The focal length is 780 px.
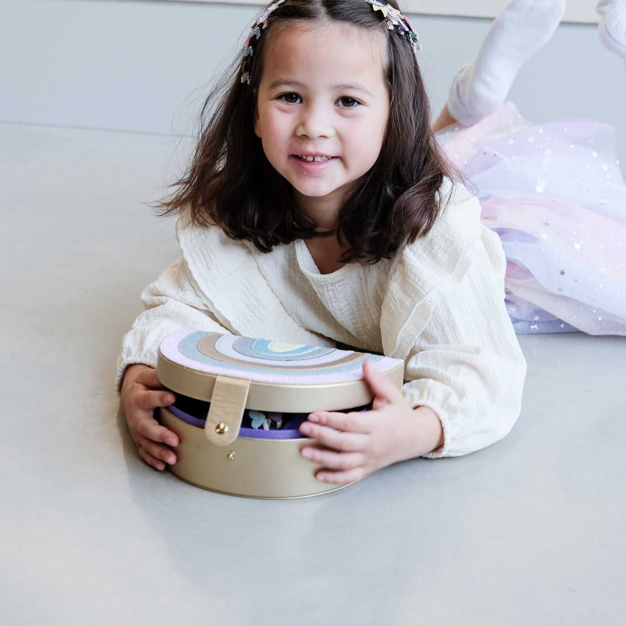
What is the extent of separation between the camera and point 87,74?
2754 mm

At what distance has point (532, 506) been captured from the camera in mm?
740

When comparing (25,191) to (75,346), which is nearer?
(75,346)

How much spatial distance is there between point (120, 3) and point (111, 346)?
197cm

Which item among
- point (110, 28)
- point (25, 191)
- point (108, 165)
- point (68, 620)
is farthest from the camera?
point (110, 28)

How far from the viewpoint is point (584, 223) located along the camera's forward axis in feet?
3.94

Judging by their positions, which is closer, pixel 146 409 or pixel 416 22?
pixel 146 409

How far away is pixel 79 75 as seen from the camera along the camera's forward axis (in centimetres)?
276

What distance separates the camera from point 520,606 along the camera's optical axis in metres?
0.60

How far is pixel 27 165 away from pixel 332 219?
143 cm

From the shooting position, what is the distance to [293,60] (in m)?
0.82

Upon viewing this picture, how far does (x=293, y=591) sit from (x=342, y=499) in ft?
0.46

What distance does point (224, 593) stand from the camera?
0.60 metres

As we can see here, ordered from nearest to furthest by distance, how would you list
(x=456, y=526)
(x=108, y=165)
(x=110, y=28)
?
1. (x=456, y=526)
2. (x=108, y=165)
3. (x=110, y=28)

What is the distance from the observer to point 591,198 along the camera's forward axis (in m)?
1.27

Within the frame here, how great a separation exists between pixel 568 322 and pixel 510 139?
373mm

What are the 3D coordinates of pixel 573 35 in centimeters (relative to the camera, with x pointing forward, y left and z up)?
(246, -82, 88)

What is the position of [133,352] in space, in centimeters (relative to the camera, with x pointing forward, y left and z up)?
(88, 20, -4)

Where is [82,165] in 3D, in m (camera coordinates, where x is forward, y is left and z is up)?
(2.16, 0.64, 0.41)

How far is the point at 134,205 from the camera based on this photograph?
180 cm

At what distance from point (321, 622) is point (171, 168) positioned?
6.11 feet

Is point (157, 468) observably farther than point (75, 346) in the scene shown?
No

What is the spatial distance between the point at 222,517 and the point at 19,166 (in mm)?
1665
